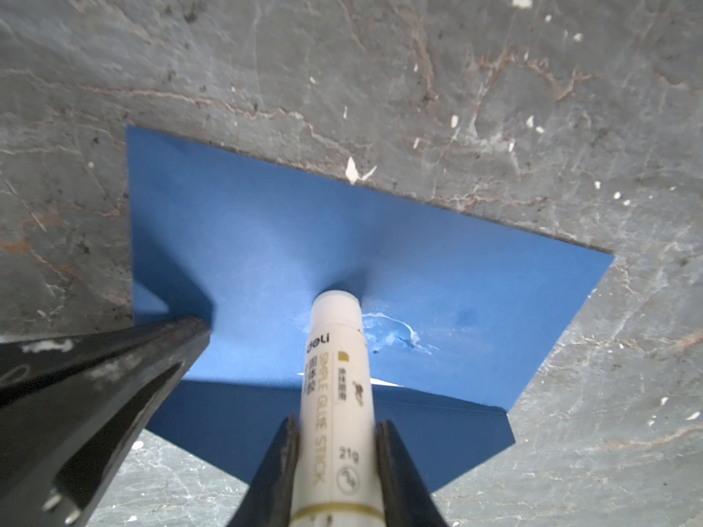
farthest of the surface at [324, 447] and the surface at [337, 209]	surface at [337, 209]
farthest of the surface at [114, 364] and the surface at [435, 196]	surface at [435, 196]
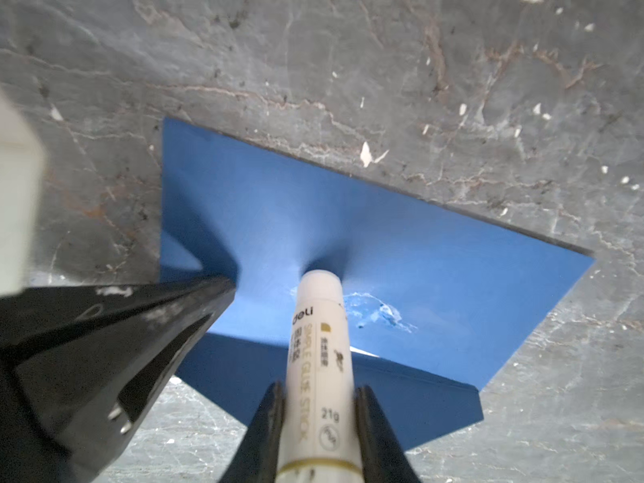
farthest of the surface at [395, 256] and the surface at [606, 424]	surface at [606, 424]
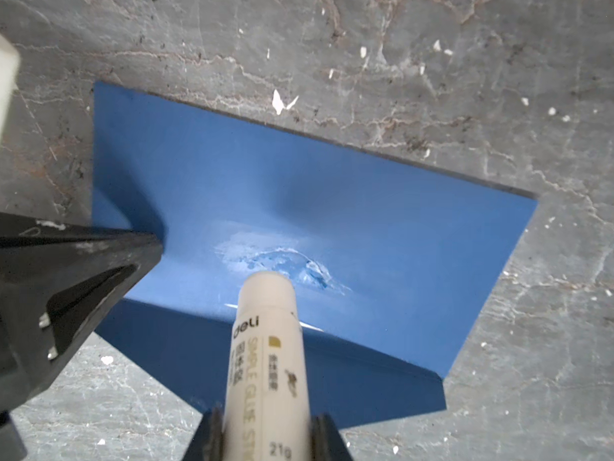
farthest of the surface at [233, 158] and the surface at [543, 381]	surface at [543, 381]
